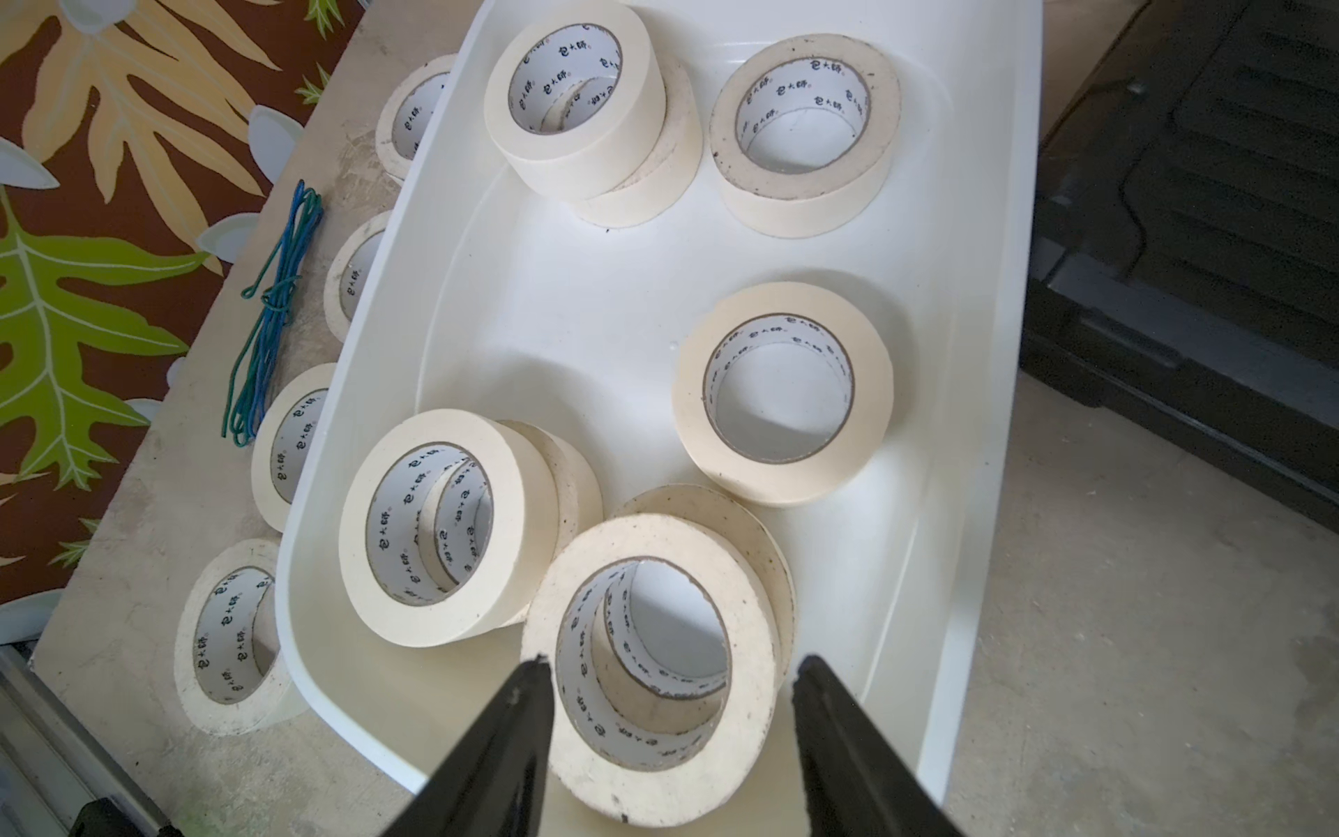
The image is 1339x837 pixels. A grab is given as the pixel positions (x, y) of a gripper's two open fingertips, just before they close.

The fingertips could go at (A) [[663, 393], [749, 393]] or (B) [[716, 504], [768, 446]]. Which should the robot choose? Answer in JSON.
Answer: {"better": "A", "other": "blocked"}

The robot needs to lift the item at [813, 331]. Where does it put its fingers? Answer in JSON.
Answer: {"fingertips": [[794, 433], [799, 534]]}

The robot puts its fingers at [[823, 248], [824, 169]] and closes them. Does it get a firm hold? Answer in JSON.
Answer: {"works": true}

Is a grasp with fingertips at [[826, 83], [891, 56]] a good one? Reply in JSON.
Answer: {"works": false, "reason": "finger_hits_object"}

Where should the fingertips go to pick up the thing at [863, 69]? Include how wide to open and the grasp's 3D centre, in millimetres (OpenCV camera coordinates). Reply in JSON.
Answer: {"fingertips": [[838, 137], [908, 117]], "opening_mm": 43, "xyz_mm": [134, -176, 305]}

